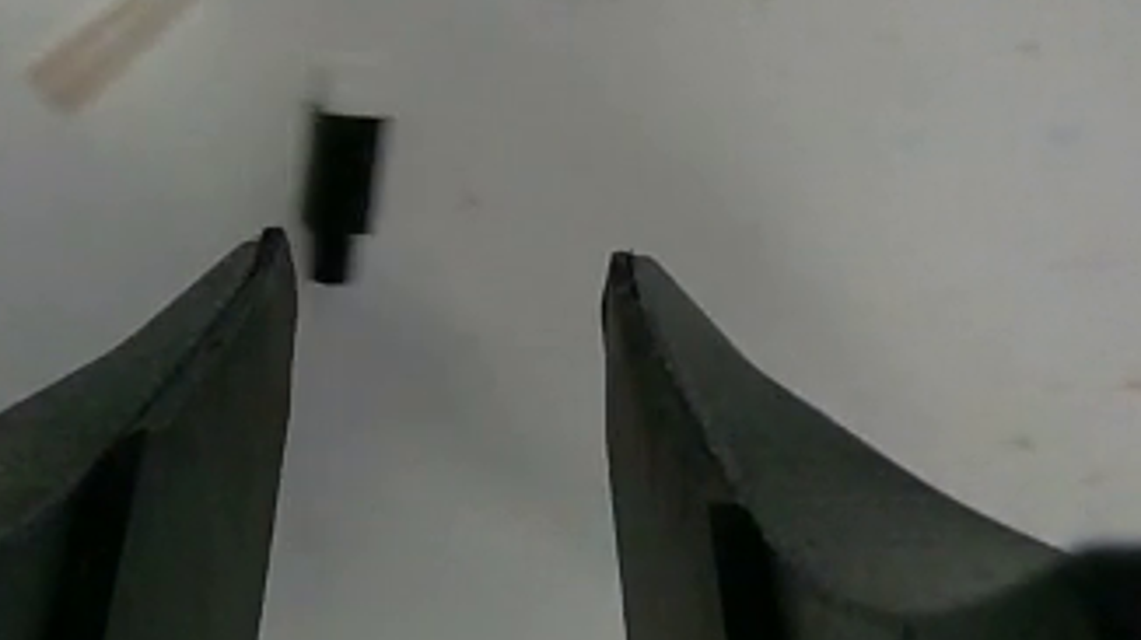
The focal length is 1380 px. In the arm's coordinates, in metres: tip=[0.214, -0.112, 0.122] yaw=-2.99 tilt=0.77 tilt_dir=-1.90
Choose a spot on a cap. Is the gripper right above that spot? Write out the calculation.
Cap: pixel (341, 187)
Going straight down, the gripper lands at: (217, 87)
Gap right in the image: about 0.020 m
Gap up in the image: about -0.019 m
Image right, in the arm's axes = (cos(yaw), sin(yaw)) = (cos(-2.99), sin(-2.99)) = (-0.989, -0.151)
Image up, in the arm's axes = (-sin(yaw), cos(yaw)) = (0.151, -0.989)
Move = gap right * image right + gap up * image up = 0.020 * (-0.989, -0.151) + (-0.019) * (0.151, -0.989) = (-0.023, 0.016) m
New position = tip + move = (0.214, -0.112) + (-0.023, 0.016) = (0.191, -0.096) m
Distance to move = sqrt((-0.023)^2 + 0.016^2) = 0.028 m
Lined up (within 0.02 m)? 0.028 >= 0.02, so no
